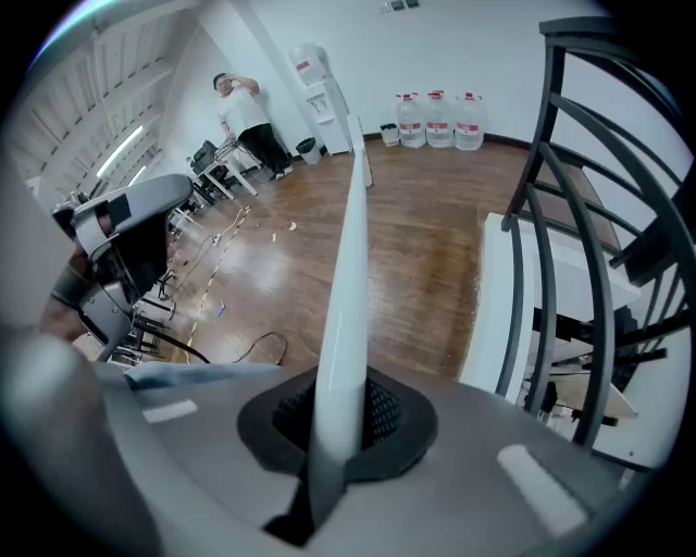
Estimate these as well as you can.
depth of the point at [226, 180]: 3.02 m
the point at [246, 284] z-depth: 1.29 m
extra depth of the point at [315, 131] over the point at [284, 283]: 0.56 m
